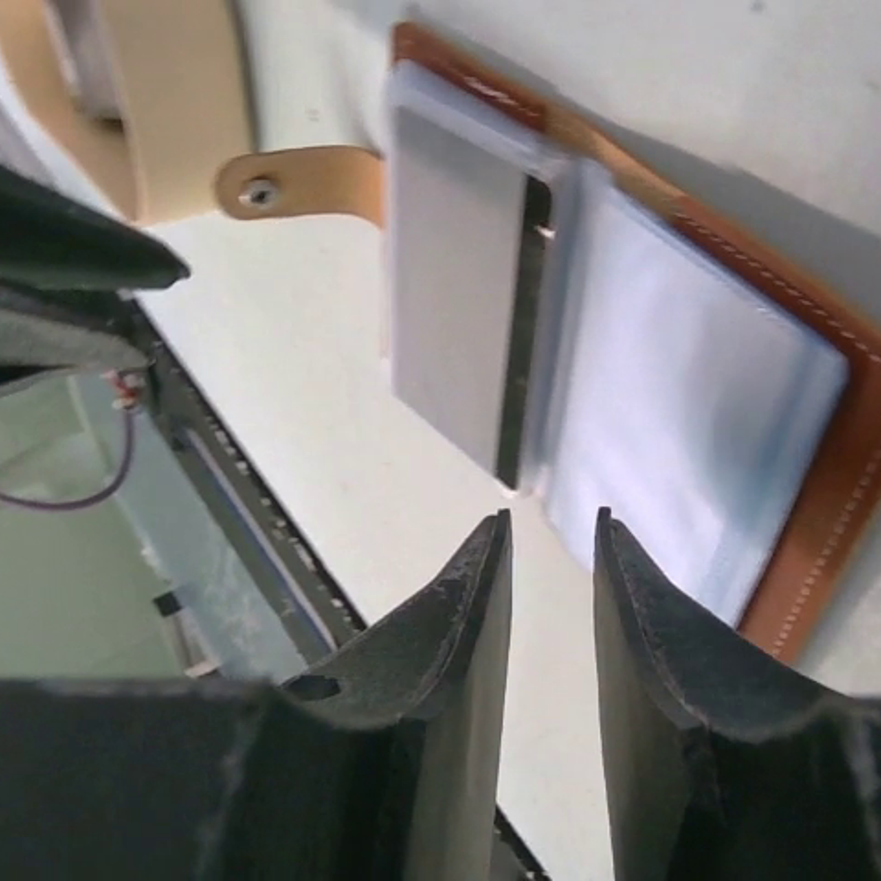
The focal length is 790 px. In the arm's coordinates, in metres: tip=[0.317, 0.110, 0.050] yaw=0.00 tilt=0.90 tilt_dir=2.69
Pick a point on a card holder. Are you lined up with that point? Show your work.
Card holder: at (641, 368)
Spot straight below the gripper: (652, 476)
Offset right in the image ≈ -0.005 m
Offset up in the image ≈ 0.024 m
Image right, in the arm's axes = (cos(yaw), sin(yaw)) = (cos(0.00), sin(0.00)) = (1.000, 0.000)
Image up, in the arm's axes = (-sin(yaw), cos(yaw)) = (0.000, 1.000)
Move = offset right × image right + offset up × image up = -0.005 × (1.000, 0.000) + 0.024 × (0.000, 1.000) = (-0.005, 0.024) m
New position = tip + move = (0.317, 0.110) + (-0.005, 0.024) = (0.312, 0.134) m
Length of the move = √((-0.005)² + 0.024²) = 0.025 m
Lined up (within 0.02 m)? 0.025 ≥ 0.02, so no
